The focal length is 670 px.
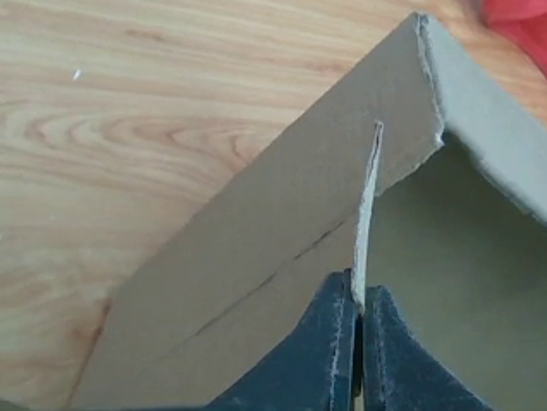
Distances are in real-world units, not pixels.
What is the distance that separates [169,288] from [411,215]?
0.337 ft

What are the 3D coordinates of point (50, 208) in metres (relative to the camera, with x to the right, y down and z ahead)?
(-0.102, 0.002, 0.328)

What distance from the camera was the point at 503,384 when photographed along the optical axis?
1.130 ft

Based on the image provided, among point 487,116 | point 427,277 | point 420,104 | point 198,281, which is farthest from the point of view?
point 427,277

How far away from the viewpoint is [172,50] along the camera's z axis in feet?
1.360

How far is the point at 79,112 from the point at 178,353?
17.1 centimetres

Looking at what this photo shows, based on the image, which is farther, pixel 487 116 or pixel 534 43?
pixel 534 43

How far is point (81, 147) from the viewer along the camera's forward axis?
0.351m

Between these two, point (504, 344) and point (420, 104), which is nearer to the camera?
point (420, 104)

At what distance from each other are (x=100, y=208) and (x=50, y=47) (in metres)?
0.094

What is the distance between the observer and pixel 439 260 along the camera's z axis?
0.291m

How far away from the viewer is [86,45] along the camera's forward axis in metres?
0.381

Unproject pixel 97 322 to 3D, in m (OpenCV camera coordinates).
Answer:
(-0.078, 0.053, 0.315)

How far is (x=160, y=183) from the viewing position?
0.368 m

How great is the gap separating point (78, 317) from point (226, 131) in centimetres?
14.8

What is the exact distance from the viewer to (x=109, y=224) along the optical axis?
34.0 cm

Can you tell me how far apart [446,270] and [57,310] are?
17.2cm

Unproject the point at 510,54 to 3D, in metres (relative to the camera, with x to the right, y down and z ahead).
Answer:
(0.247, -0.159, 0.678)

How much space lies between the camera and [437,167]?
0.257 m

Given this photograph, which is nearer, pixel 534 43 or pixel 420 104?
pixel 420 104

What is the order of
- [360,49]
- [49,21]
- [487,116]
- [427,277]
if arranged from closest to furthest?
[487,116] → [427,277] → [49,21] → [360,49]

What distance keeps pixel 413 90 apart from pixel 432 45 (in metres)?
0.020

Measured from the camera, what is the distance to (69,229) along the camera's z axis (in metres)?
0.328
